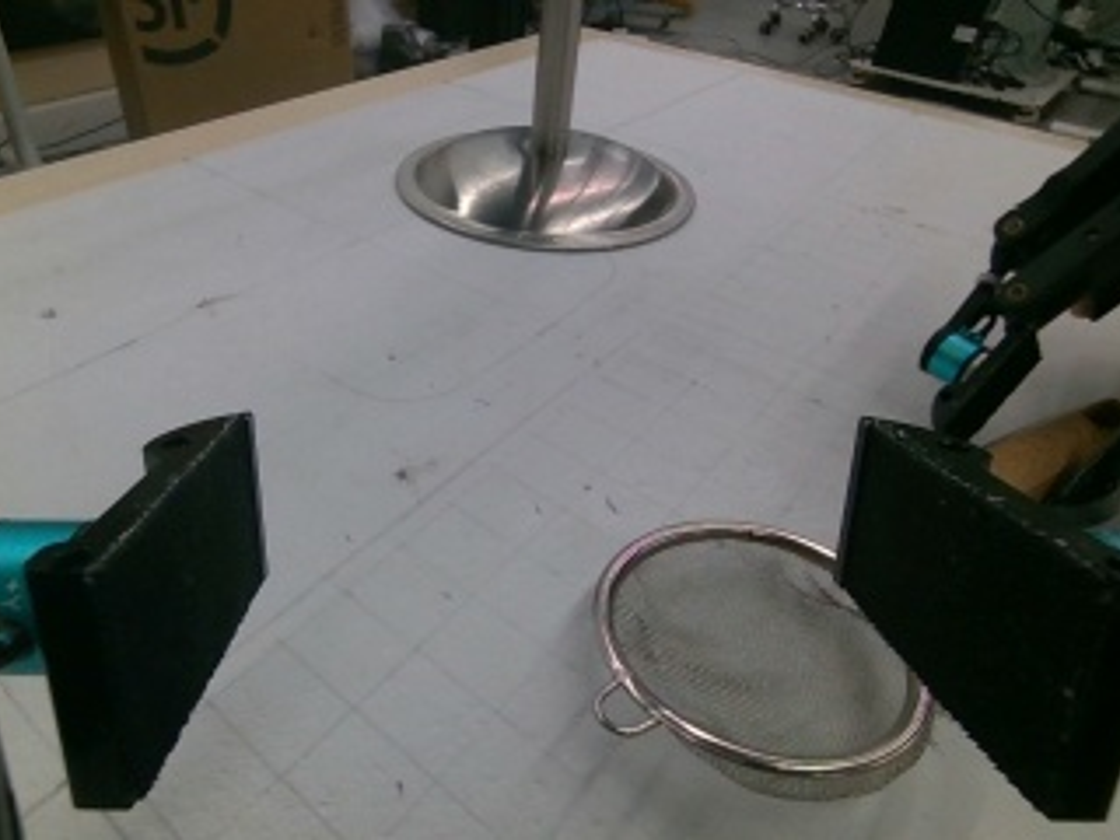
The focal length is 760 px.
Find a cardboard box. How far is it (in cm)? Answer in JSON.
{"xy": [211, 57], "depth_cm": 167.1}
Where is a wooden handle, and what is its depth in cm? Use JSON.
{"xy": [1041, 453], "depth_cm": 21.3}
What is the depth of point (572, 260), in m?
0.324
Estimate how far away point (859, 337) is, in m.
0.289
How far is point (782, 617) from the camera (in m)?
0.186
